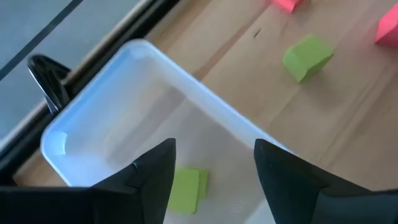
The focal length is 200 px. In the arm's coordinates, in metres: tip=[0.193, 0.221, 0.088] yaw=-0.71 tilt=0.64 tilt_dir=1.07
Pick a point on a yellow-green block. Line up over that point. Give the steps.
Yellow-green block: pixel (187, 189)
Spot straight below the gripper: (226, 158)
Offset right in the image ≈ -0.026 m
Offset up in the image ≈ -0.025 m
Image right, in the arm's axes = (cos(yaw), sin(yaw)) = (cos(-0.71), sin(-0.71)) = (0.758, -0.652)
Image up, in the arm's axes = (-sin(yaw), cos(yaw)) = (0.652, 0.758)
Move = offset right × image right + offset up × image up = -0.026 × (0.758, -0.652) + (-0.025) × (0.652, 0.758) = (-0.036, -0.002) m
New position = tip + move = (0.193, 0.221) + (-0.036, -0.002) = (0.157, 0.219) m
Length of the move = √((-0.036)² + (-0.002)²) = 0.036 m
Lined up already (within 0.02 m)? 0.036 ≥ 0.02, so no
